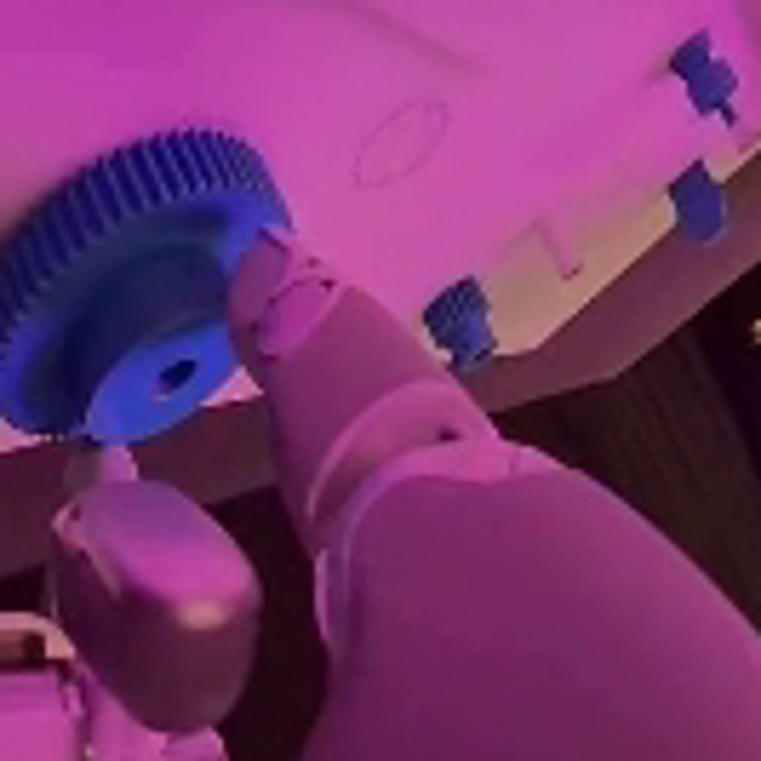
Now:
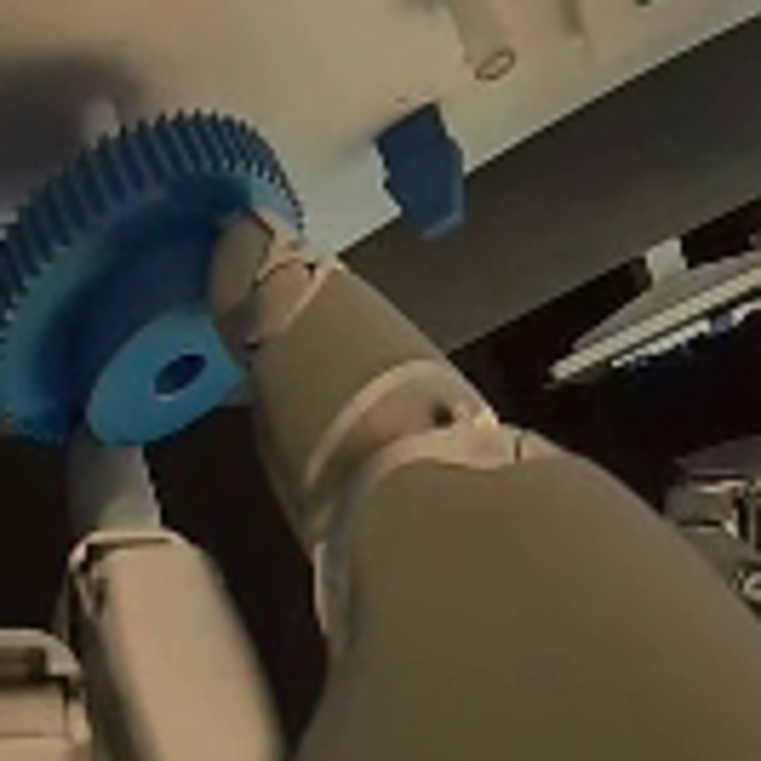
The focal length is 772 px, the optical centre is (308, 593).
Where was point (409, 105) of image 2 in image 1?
[687, 162]
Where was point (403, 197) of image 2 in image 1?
[691, 222]
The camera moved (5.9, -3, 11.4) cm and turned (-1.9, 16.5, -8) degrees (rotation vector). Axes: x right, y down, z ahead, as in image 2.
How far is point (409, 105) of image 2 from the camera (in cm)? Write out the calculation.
In image 1: (687, 162)
Lens distortion: too large to triangulate
Depth ≈ 17.4 cm
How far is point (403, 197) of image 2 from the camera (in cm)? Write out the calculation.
In image 1: (691, 222)
Lens distortion: too large to triangulate
Depth ≈ 18.2 cm
